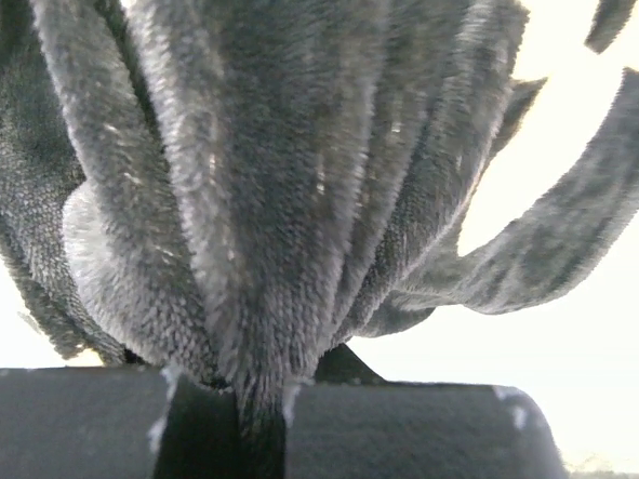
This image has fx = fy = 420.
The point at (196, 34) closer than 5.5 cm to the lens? no
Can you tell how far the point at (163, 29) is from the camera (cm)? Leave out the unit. 7.7
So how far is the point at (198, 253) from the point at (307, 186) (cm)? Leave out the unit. 2.4
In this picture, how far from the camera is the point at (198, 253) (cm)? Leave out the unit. 7.7
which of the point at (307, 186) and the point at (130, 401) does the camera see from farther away point at (307, 186)
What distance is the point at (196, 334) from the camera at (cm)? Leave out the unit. 7.5
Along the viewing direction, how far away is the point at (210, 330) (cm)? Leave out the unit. 7.5
